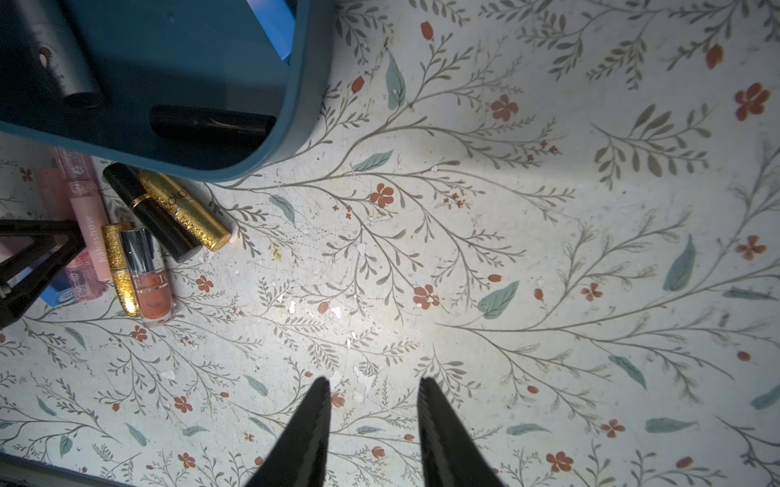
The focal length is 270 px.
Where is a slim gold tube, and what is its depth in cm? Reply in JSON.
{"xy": [118, 264], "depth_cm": 21.4}
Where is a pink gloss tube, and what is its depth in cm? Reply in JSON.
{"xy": [74, 163], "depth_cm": 21.1}
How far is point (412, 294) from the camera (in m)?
0.203
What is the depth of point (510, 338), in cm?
19.9
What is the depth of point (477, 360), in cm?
20.6
